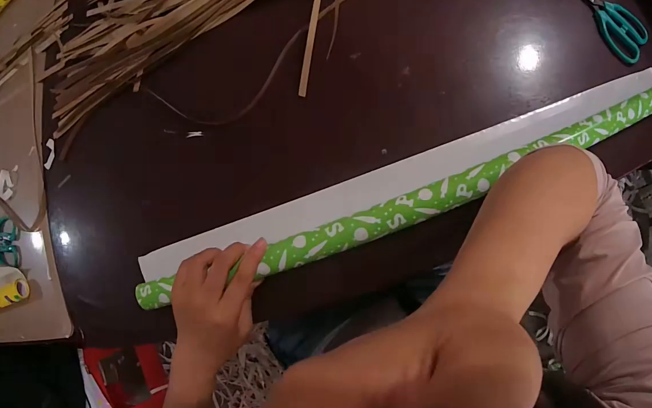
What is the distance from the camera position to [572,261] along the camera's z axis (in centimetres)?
19.3

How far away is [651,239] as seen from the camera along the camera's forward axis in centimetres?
92.0

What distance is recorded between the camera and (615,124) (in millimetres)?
280

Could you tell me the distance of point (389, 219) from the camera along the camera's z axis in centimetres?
30.7

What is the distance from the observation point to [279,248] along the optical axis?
12.58 inches

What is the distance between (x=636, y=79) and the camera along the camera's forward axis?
29.8 centimetres

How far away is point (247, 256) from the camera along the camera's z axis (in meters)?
0.31

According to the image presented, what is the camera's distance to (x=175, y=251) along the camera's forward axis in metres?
0.35
